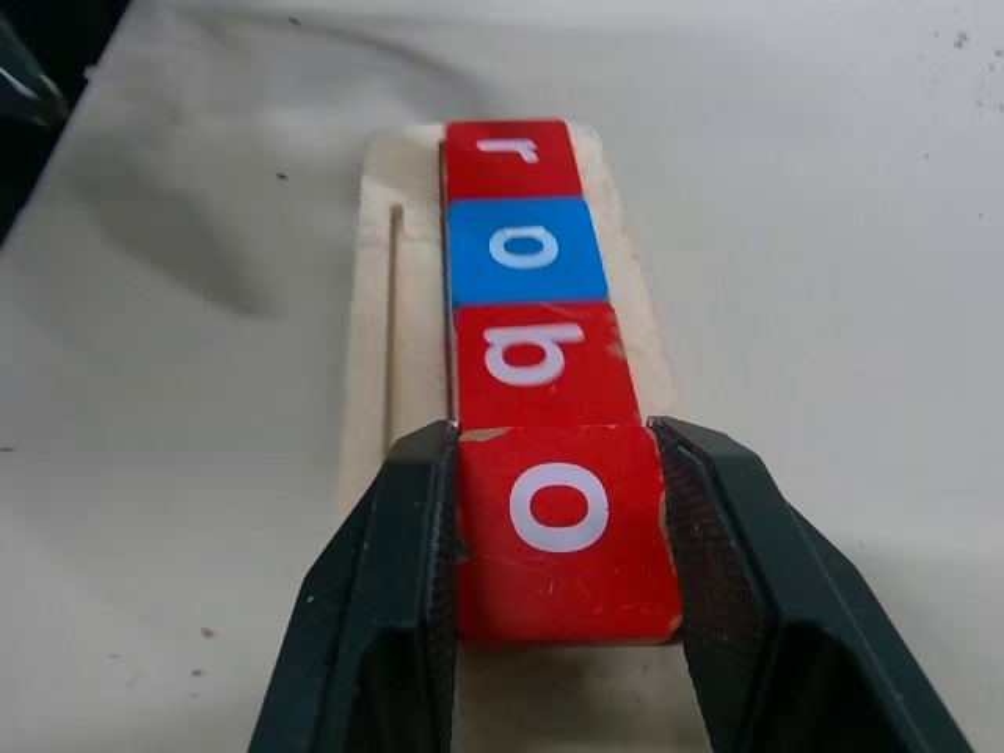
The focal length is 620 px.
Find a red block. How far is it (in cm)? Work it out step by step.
Location: (567, 563)
Edges: (569, 429), (569, 642)
Apparent size = 642 - 429 = 213 px
Real size ≈ 3.0 cm
Depth = focal length * real size / apparent size = 620 * 3.0 / 213 = 8.7 cm
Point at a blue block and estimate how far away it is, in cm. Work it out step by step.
Location: (518, 250)
Edges: (449, 255), (596, 247)
Apparent size = sqrt((596 - 449)^2 + (255 - 247)^2) = 147 px
Real size ≈ 3.0 cm
Depth = focal length * real size / apparent size = 620 * 3.0 / 147 = 12.7 cm
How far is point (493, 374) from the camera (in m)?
0.109
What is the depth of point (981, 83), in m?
0.183
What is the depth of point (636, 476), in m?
0.091
